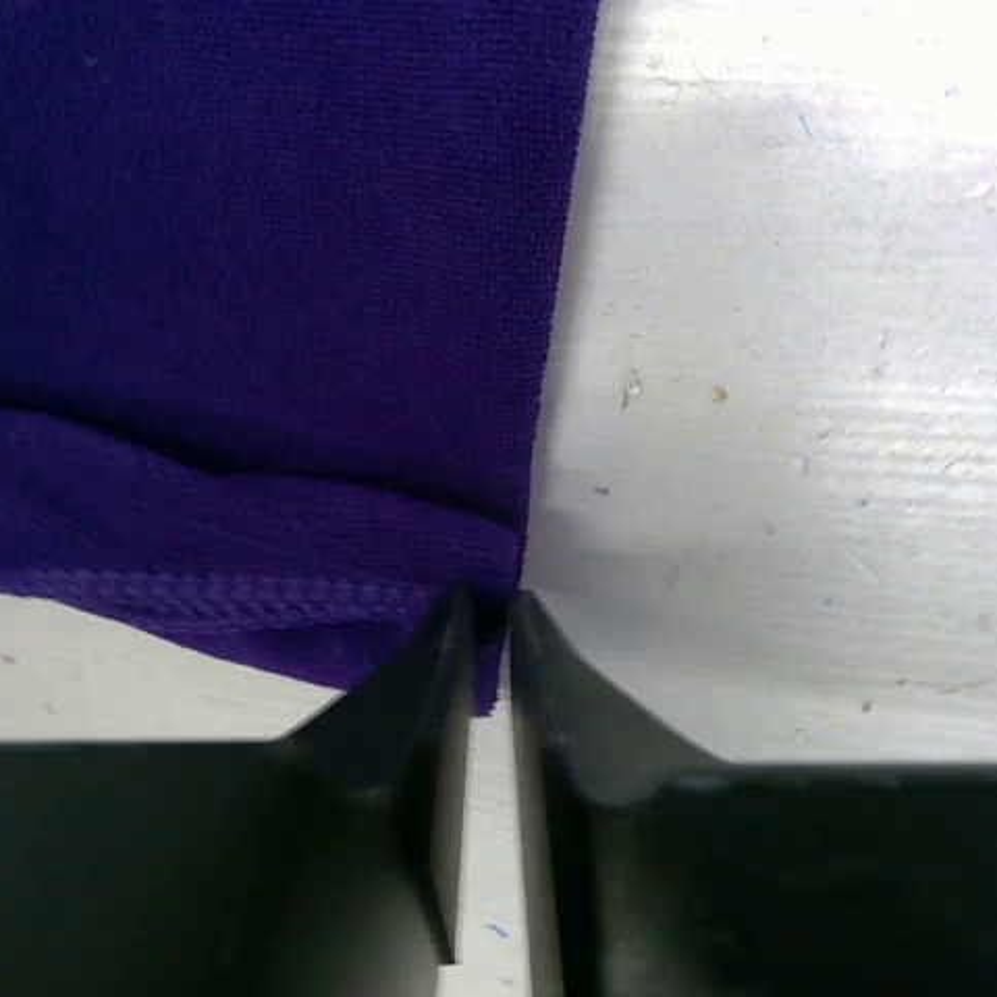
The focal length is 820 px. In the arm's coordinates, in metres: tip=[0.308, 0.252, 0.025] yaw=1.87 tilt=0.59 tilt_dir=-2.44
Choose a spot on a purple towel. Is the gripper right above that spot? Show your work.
Purple towel: pixel (210, 260)
Where the gripper would land: (496, 596)
Error right in the picture ≈ -0.054 m
Error up in the picture ≈ 0.060 m
Picture right, in the arm's axes = (cos(yaw), sin(yaw)) = (cos(1.87), sin(1.87)) = (-0.295, 0.956)
Picture up, in the arm's axes = (-sin(yaw), cos(yaw)) = (-0.956, -0.295)
Move = error right × picture right + error up × picture up = -0.054 × (-0.295, 0.956) + 0.060 × (-0.956, -0.295) = (-0.041, -0.069) m
Target = tip + move = (0.308, 0.252) + (-0.041, -0.069) = (0.267, 0.183) m
Length of the move = √((-0.041)² + (-0.069)²) = 0.080 m
Lined up (within 0.02 m)? 0.080 ≥ 0.02, so no
